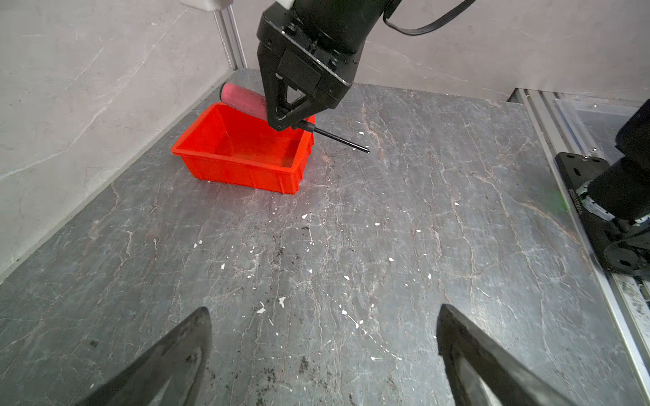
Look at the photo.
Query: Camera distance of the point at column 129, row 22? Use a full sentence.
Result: Seen from the camera, the point at column 129, row 22 lies at a depth of 40.6 centimeters.
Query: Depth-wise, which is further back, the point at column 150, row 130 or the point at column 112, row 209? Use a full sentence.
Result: Of the pair the point at column 150, row 130 and the point at column 112, row 209, the one farther out is the point at column 150, row 130.
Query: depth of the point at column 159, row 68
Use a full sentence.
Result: Seen from the camera, the point at column 159, row 68 lies at a depth of 48.0 centimeters.
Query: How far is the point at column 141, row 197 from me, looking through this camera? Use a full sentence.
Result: Seen from the camera, the point at column 141, row 197 lies at a depth of 37.7 centimeters.
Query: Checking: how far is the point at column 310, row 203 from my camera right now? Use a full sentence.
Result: Relative to the camera, the point at column 310, row 203 sits at a depth of 35.4 centimeters.
